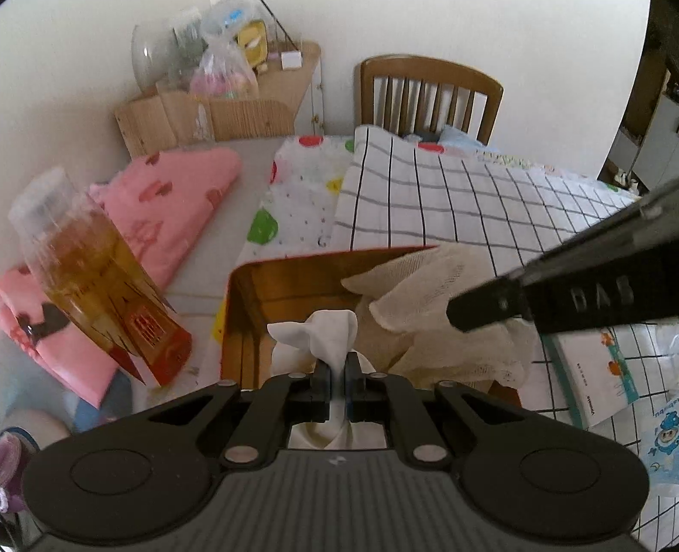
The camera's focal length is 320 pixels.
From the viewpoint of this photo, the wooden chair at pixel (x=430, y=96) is 36 in away.
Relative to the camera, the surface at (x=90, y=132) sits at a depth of 15 in.
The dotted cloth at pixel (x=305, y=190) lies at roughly 15 in from the camera.
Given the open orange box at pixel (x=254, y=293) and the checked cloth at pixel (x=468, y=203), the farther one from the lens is the checked cloth.
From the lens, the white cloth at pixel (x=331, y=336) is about 6 in away.
